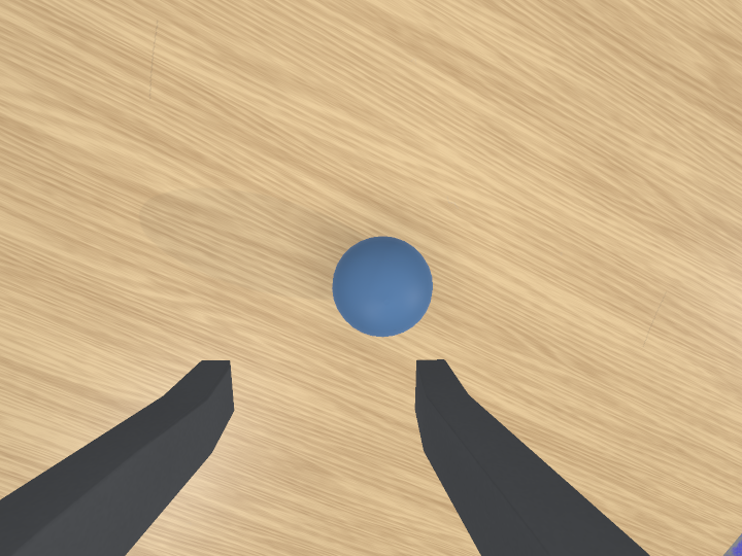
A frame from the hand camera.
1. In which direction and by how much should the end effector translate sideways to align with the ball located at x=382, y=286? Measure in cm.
right: 1.9
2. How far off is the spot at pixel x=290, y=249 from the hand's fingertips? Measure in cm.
17.0
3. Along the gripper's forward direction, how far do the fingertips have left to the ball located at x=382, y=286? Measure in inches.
4.5
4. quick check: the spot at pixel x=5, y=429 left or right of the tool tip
left
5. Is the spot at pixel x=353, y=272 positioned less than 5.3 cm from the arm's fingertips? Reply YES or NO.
NO
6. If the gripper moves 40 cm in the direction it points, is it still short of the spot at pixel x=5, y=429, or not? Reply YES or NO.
NO
